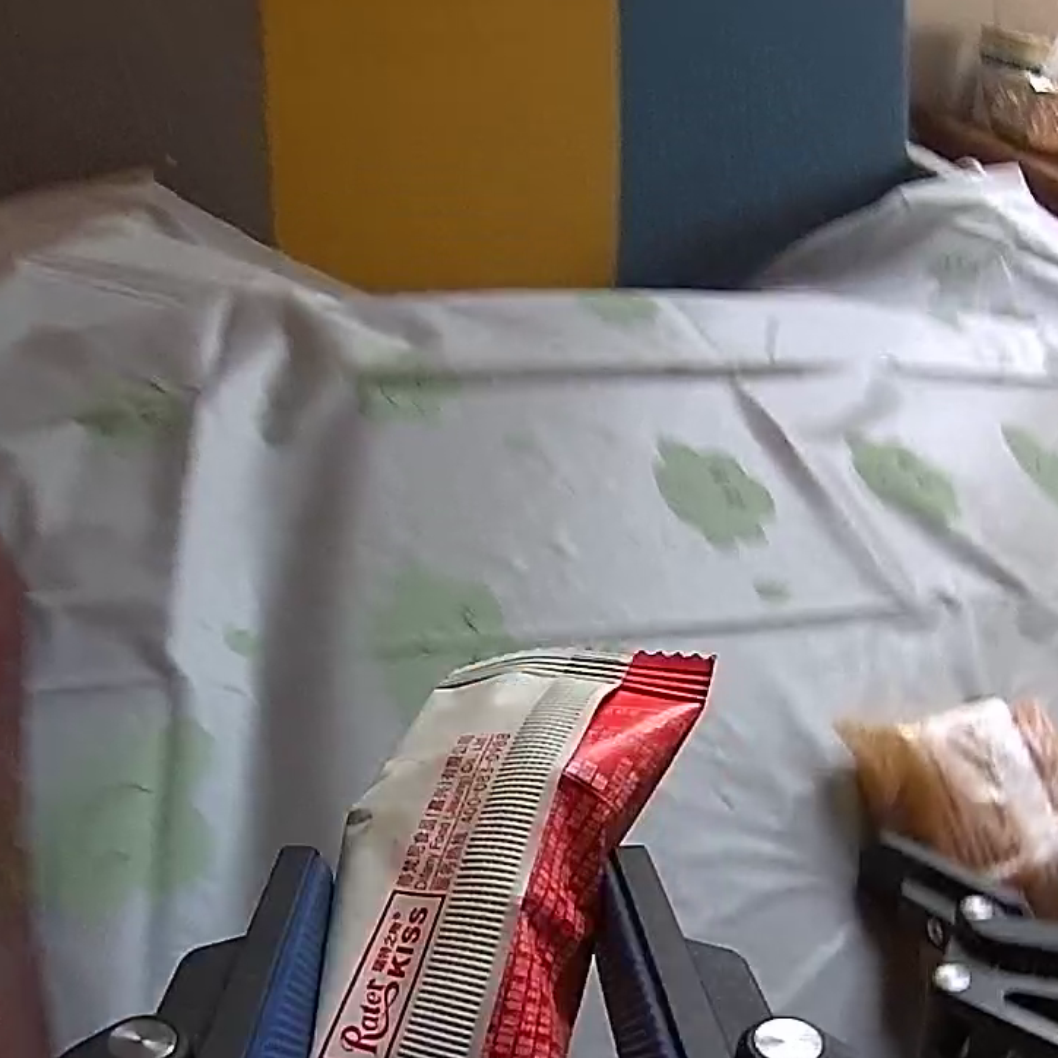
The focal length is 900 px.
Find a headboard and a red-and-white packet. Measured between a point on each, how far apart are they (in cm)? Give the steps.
Headboard: at (427, 62), depth ≈ 80.9 cm
Red-and-white packet: at (468, 873), depth ≈ 10.8 cm
Offset across the image ≈ 63.0 cm
Depth offset = 80.9 − 10.8 = 70.1 cm
Distance = √(offset across the image² + depth offset²) = √(63.0² + 70.1²) = 94.2 cm
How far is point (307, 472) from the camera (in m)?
0.336
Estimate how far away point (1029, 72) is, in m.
0.899
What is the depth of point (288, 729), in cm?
24.6
